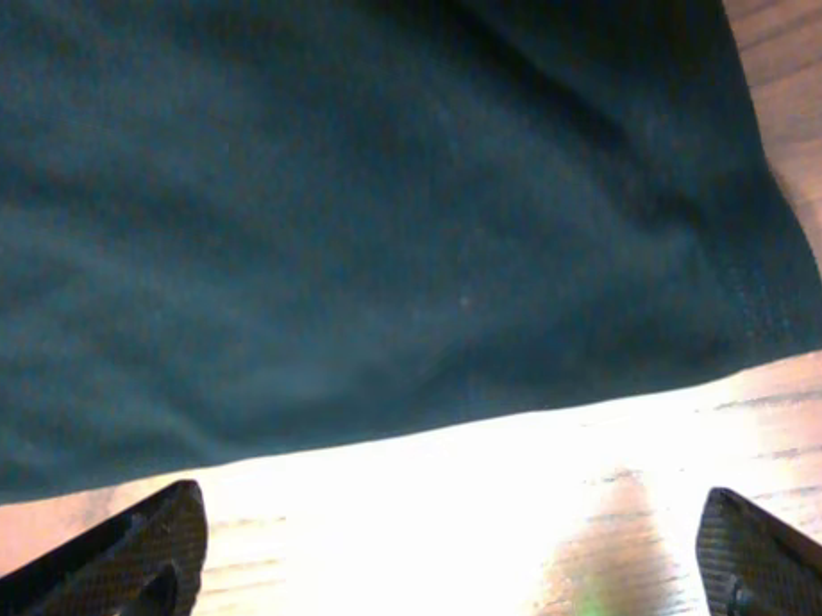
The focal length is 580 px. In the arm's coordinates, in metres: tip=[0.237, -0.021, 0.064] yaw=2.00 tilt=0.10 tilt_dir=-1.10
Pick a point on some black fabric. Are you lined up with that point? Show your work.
Black fabric: pixel (288, 225)
Where the gripper would land: (482, 325)
Offset right in the image ≈ -0.054 m
Offset up in the image ≈ 0.027 m
Image right, in the arm's axes = (cos(yaw), sin(yaw)) = (cos(2.00), sin(2.00)) = (-0.416, 0.909)
Image up, in the arm's axes = (-sin(yaw), cos(yaw)) = (-0.909, -0.416)
Move = offset right * image right + offset up * image up = -0.054 * (-0.416, 0.909) + 0.027 * (-0.909, -0.416) = (-0.002, -0.060) m
Goal = tip + move = (0.237, -0.021) + (-0.002, -0.060) = (0.235, -0.081) m
Length of the move = sqrt((-0.002)^2 + (-0.060)^2) = 0.060 m
Lined up (within 0.02 m)? 0.060 >= 0.02, so no
